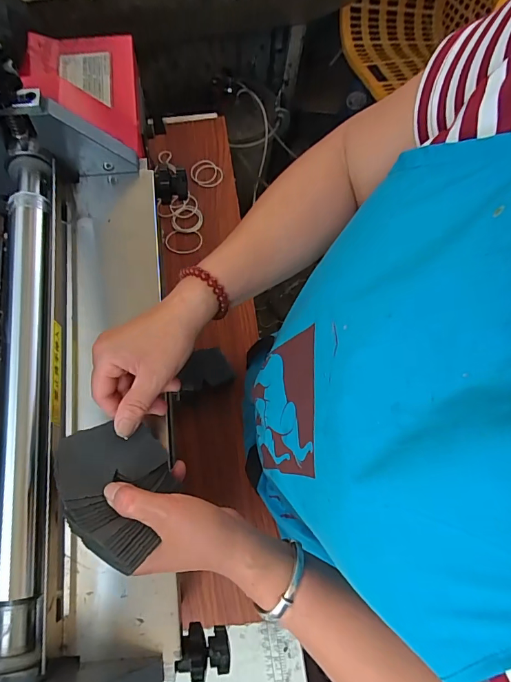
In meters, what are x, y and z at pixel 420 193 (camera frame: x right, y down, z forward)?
(0.081, -0.072, 0.232)

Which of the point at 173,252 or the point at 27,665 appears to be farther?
the point at 173,252

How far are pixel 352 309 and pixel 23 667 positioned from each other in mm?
348

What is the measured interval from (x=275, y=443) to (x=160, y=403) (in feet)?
0.366

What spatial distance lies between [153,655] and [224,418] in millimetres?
321

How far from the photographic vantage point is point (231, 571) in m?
0.280

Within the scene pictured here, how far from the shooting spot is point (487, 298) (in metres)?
0.188

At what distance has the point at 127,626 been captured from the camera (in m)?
0.319

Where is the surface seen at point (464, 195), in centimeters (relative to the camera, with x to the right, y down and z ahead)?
(9.3, -6.4, 21.1)

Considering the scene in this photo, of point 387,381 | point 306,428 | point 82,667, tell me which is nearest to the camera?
point 387,381

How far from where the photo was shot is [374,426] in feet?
0.680

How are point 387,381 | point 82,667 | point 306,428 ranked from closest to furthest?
point 387,381 < point 306,428 < point 82,667

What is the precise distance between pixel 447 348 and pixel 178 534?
0.664 feet

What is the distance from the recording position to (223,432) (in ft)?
1.950

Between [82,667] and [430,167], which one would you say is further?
[82,667]

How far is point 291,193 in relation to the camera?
1.229 ft

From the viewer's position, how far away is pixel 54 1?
0.750m

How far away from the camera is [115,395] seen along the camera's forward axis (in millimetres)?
340

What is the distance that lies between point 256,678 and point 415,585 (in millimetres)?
428

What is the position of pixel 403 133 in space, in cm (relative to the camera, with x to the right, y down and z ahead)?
(10.8, -15.3, 34.9)

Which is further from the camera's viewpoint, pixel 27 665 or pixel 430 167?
pixel 27 665

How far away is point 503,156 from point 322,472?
0.568ft

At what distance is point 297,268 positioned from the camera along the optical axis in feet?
1.309
